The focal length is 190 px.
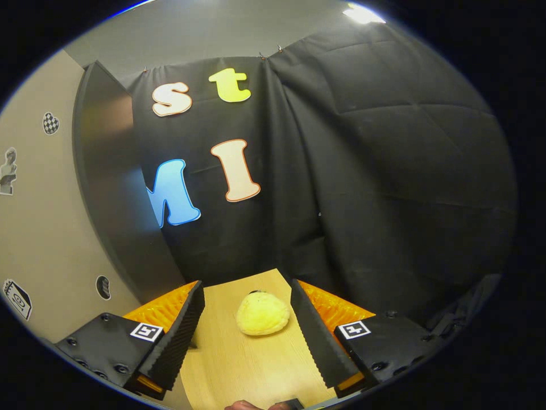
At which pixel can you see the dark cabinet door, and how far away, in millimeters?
[108,188], 247 millimeters

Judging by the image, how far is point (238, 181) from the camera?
2.609ft

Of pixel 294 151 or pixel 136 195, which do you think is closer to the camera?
pixel 136 195

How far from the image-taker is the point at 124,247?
258mm

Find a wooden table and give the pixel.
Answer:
(233, 364)

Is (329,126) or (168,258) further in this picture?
(329,126)

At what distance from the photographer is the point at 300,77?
2.316 feet

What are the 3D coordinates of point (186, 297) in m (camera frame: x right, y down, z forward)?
(-0.059, 0.076, 0.104)

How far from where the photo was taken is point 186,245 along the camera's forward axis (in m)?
0.726

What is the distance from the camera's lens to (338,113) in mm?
636

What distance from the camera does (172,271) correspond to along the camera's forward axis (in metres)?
0.501

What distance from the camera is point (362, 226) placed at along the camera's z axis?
66.6cm

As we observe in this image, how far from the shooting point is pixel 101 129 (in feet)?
0.714

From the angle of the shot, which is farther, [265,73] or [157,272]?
[265,73]

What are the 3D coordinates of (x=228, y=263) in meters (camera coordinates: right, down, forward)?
(-0.205, 0.318, 0.804)

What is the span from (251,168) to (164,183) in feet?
1.292

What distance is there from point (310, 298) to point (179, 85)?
1.061 m

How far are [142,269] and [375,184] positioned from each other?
0.776m

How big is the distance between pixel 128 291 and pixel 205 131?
0.762 m
